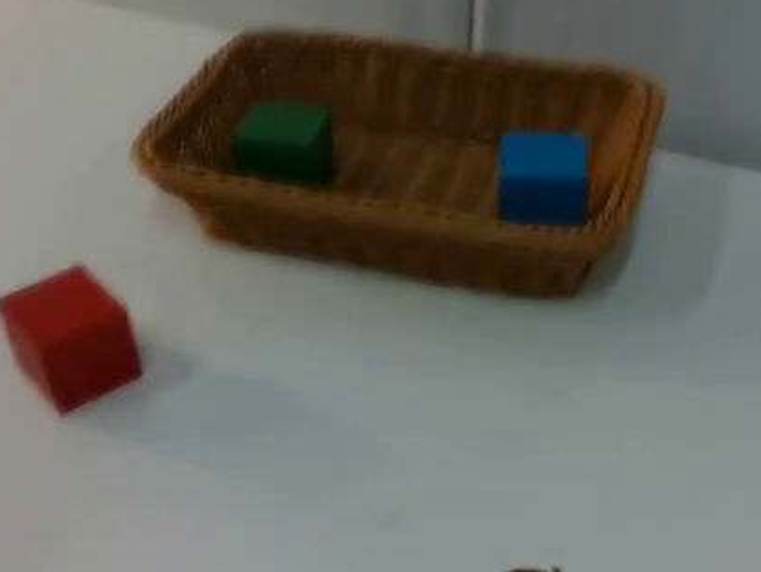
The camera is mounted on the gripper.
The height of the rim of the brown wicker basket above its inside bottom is 5.3 centimetres.
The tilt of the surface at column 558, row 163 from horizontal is 1 degree.
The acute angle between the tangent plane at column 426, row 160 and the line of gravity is 90 degrees.
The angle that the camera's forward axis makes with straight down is 52 degrees.
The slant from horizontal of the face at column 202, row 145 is 70 degrees.
